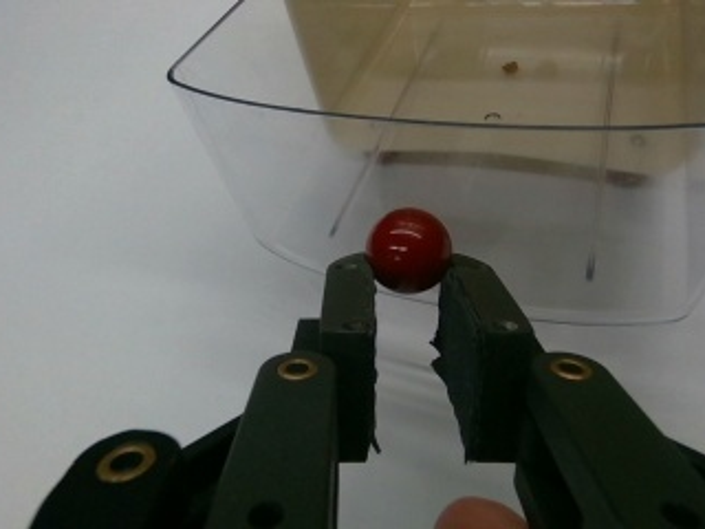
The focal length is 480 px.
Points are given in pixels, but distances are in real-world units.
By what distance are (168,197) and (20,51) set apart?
0.247 meters

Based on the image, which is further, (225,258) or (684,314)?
(225,258)

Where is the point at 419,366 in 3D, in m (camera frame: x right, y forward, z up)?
(0.021, 0.150, -0.032)

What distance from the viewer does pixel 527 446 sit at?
74 mm

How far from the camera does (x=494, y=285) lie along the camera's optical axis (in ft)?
0.290

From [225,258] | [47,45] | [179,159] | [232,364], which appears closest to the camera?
[232,364]

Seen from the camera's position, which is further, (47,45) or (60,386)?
(47,45)

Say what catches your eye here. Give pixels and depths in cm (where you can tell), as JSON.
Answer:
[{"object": "red knob", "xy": [408, 250], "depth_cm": 9.8}, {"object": "clear drawer", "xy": [516, 175]}]

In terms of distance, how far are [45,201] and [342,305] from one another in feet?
0.751

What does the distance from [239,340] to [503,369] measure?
11.7 centimetres

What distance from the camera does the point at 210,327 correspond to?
17.8 cm

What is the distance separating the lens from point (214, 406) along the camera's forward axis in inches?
6.27

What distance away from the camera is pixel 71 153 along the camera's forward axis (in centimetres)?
26.7

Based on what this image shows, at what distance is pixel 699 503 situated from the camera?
4.7 centimetres

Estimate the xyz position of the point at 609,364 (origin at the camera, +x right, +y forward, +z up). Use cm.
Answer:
(7.4, 13.6, -2.9)

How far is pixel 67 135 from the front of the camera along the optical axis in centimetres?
27.9

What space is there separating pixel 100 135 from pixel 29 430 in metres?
0.167

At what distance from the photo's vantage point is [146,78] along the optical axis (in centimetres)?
29.6
